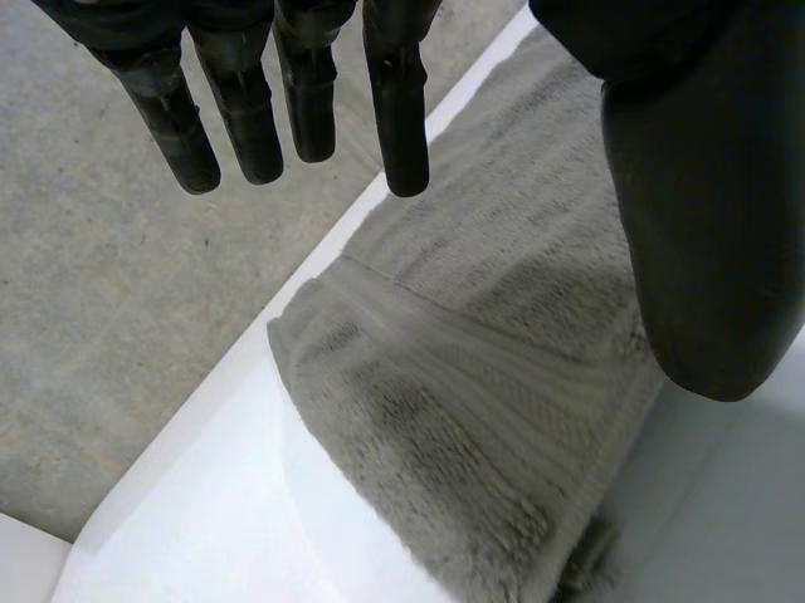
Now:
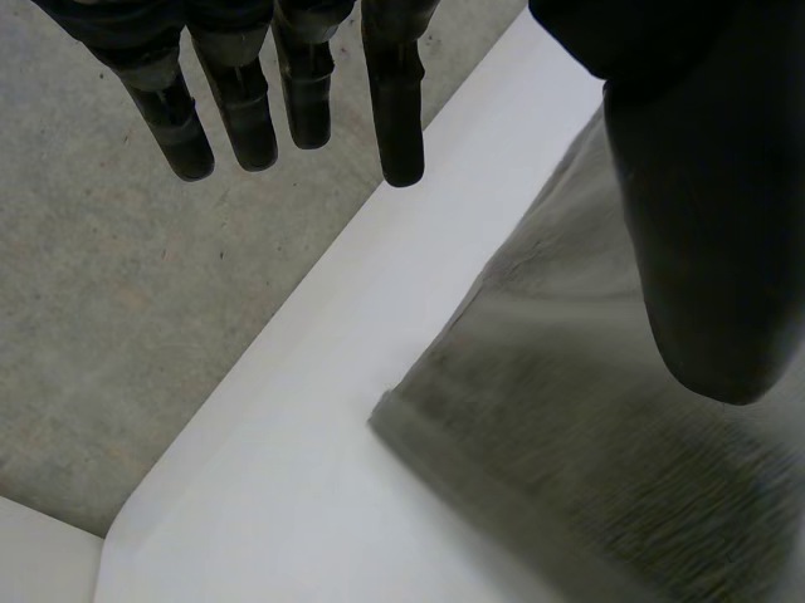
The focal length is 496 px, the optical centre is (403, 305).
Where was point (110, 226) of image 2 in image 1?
[84, 208]
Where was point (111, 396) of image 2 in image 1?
[85, 391]
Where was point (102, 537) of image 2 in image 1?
[71, 541]
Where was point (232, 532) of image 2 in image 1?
[173, 556]
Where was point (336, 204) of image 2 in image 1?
[334, 189]
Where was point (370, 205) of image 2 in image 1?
[370, 191]
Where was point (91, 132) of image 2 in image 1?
[64, 105]
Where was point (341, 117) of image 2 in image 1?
[341, 94]
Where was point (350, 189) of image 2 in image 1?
[349, 173]
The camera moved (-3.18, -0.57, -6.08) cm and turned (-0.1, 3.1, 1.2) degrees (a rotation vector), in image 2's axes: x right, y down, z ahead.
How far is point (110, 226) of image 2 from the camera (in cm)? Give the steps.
In image 1: (84, 208)
Lens distortion: small
With the camera's turn undone = (84, 208) rotated by (0.1, -3.1, -1.2) degrees = (42, 211)
Parallax in x = 42 - 110 = -68 px
Pixels from centre = 42 - 403 = -361 px
Depth = (focal length · move right - pixels from centre · move ahead) / parallax = (496 · (-3.18) - (-361) · (-6.08)) / (-68) = (-1577.28 - 2194.88) / (-68) = -3772.16 / (-68) = 55.5 cm
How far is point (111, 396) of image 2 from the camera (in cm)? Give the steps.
In image 1: (85, 391)
Lens distortion: small
With the camera's turn undone = (85, 391) rotated by (0.1, -3.1, -1.2) degrees = (48, 400)
Parallax in x = 48 - 111 = -63 px
Pixels from centre = 48 - 403 = -355 px
Depth = (focal length · move right - pixels from centre · move ahead) / parallax = (496 · (-3.18) - (-355) · (-6.08)) / (-63) = (-1577.28 - 2158.4) / (-63) = -3735.68 / (-63) = 59.3 cm
